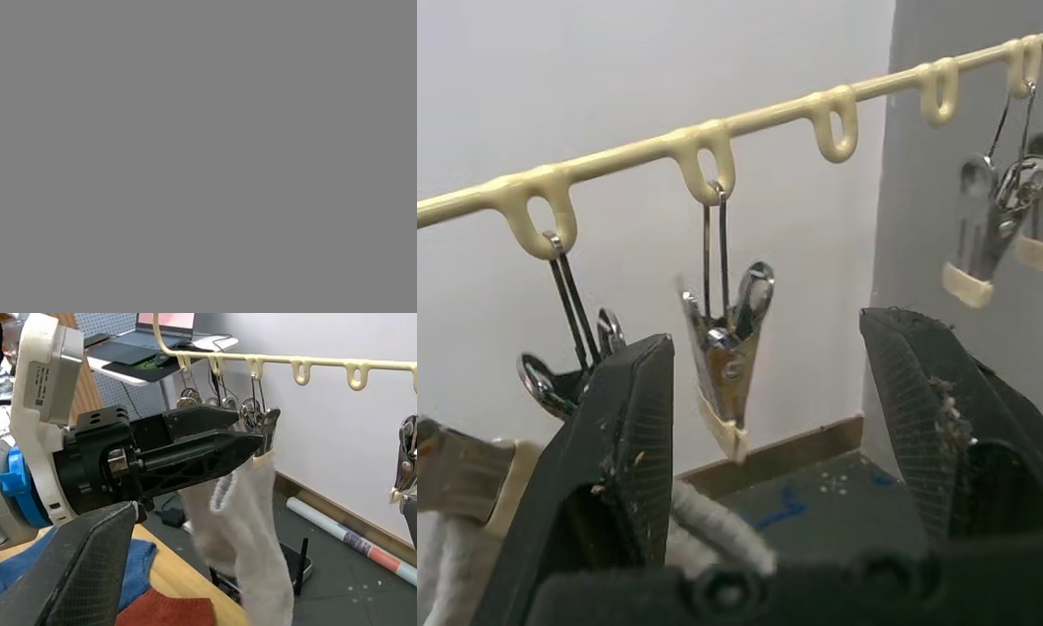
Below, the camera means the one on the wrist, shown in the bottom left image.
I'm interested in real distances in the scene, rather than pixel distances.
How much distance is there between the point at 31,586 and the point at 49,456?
142 mm

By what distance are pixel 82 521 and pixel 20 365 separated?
119 millimetres

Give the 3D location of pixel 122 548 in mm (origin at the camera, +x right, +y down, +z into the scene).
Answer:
(-21, 19, 96)

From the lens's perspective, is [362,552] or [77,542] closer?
[77,542]

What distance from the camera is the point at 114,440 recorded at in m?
0.205

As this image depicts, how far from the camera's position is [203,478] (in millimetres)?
216

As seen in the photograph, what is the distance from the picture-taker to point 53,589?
6.6 centimetres

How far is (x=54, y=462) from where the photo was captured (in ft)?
0.666

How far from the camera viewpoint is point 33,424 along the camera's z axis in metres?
0.188

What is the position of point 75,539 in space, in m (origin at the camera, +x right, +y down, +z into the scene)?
(-0.026, 0.014, 0.078)

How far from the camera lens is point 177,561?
48.3 cm

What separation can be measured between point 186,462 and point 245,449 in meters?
0.035

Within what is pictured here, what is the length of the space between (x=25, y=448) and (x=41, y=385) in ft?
0.108

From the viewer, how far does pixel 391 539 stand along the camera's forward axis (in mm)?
1188

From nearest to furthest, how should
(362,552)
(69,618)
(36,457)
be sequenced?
(69,618)
(36,457)
(362,552)

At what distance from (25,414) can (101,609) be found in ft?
0.440

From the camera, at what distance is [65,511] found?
205mm

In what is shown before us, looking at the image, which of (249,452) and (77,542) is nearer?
(77,542)

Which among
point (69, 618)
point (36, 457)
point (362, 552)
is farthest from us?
point (362, 552)

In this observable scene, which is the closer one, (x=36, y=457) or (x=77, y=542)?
(x=77, y=542)

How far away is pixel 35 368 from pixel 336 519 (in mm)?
1320

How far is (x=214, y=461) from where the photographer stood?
21.2 cm

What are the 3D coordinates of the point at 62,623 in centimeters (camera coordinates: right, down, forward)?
(-2.4, 2.6, 6.6)
